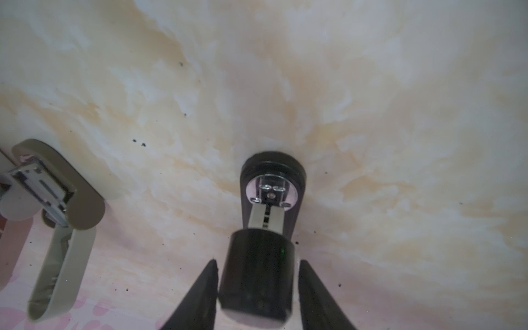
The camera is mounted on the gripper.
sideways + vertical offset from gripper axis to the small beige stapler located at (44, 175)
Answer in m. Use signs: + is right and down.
(-0.137, -0.027)
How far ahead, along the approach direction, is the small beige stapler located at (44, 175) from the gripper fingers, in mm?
45
